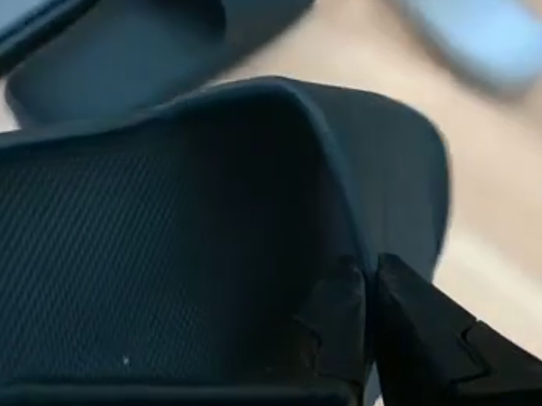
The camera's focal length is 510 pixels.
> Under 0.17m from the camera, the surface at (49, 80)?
no
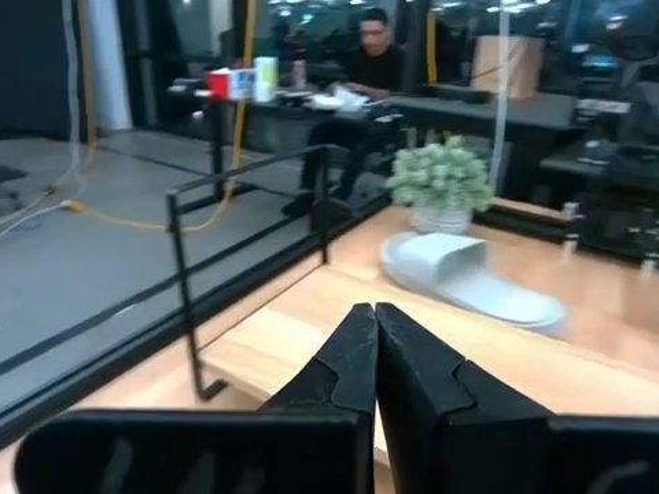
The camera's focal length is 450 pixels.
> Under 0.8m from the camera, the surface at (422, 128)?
no
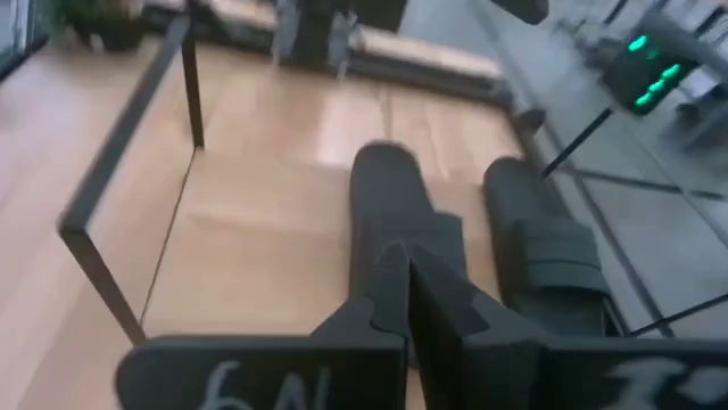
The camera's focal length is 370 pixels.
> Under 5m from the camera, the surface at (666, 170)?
yes
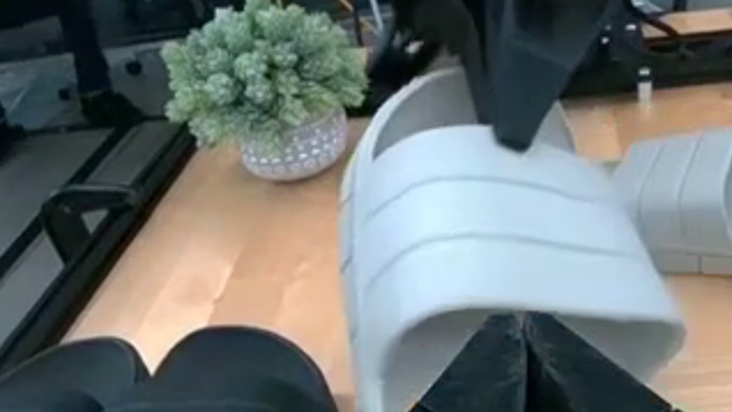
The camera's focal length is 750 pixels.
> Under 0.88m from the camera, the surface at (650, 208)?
yes
